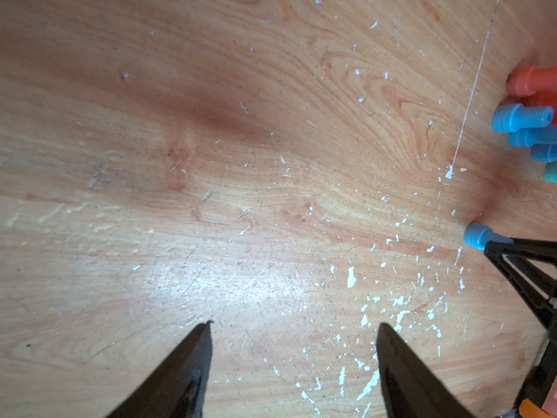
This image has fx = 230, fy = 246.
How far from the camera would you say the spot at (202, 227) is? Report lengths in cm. 15
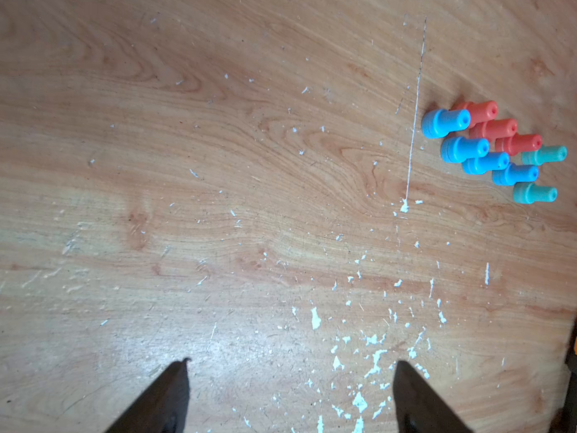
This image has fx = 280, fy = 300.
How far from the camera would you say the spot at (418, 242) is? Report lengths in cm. 30
